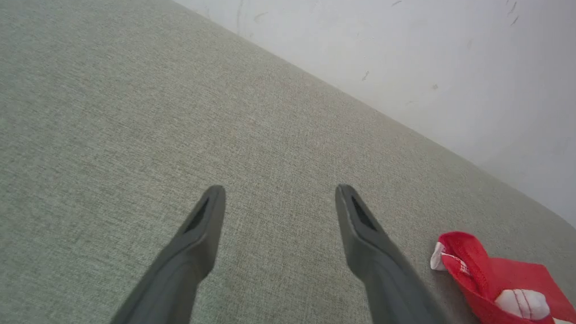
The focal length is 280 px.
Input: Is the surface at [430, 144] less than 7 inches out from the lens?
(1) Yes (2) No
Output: (2) No
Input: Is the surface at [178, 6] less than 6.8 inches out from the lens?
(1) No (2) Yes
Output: (1) No
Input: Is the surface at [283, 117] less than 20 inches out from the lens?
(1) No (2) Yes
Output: (2) Yes
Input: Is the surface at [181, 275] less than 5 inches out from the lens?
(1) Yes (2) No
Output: (1) Yes
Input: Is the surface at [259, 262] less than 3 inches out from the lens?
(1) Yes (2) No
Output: (2) No
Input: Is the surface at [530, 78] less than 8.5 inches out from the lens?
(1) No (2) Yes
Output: (1) No
